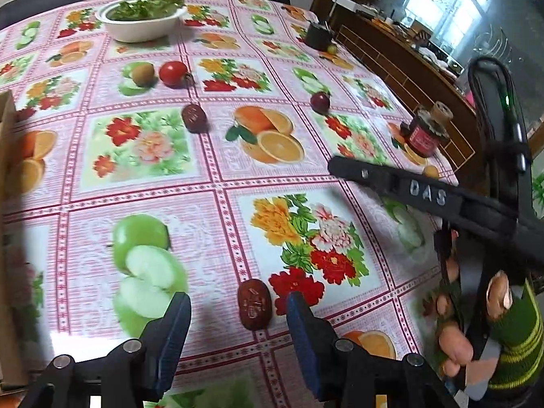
If the dark red date slides right in the image, does the sideways gap between it and the kiwi get smaller?
no
If I add a logo on one half, which half makes it overlap the kiwi, left or right?
left
If you were moving the tomato at (173, 73) instead, would you move it right or left, as the camera sees it, to put it dead centre?
right
